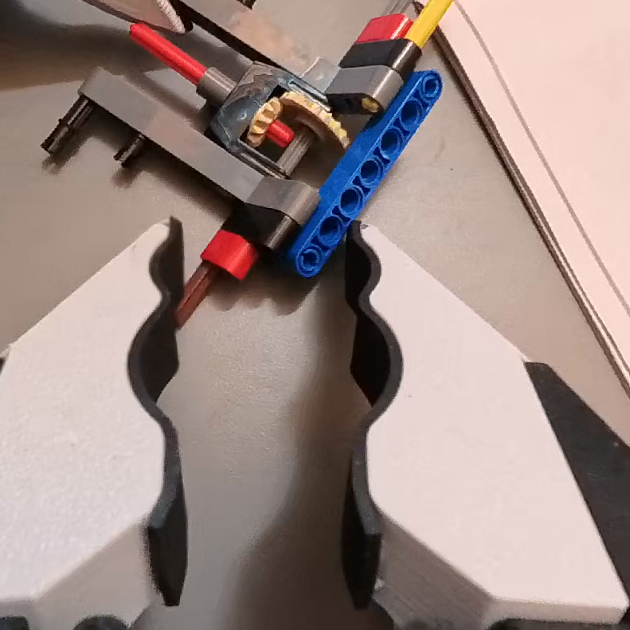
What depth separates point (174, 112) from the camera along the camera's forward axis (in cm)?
14.8

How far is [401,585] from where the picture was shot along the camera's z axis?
0.073 m

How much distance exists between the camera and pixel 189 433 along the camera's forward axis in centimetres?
14.4

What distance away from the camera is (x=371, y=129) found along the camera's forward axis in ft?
0.468

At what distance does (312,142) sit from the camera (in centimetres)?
15.4

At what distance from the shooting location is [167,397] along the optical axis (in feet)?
0.474

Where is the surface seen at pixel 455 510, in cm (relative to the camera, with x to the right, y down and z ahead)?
(1.5, 2.1, 7.4)

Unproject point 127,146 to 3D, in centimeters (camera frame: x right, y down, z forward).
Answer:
(-4.6, -4.1, 14.9)

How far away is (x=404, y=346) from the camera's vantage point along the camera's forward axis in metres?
0.097

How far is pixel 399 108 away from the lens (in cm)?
14.2

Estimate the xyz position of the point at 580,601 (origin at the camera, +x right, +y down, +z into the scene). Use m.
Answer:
(0.025, 0.028, 0.066)

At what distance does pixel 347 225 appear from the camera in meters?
0.143
